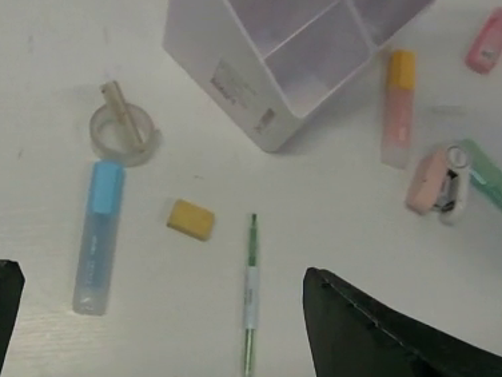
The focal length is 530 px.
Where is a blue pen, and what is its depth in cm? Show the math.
Pixel: (107, 173)
Edges: (88, 314), (110, 162)
Size in pixels = √((110 − 88)² + (314 − 162)²) = 154 px
Real size ≈ 11.6 cm
Depth = focal length × real size / size in pixels = 530 × 11.6 / 154 = 39.9 cm
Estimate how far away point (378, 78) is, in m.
0.49
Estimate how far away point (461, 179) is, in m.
0.44
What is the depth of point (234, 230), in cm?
42.3
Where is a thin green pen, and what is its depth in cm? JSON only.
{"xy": [253, 278], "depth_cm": 41.0}
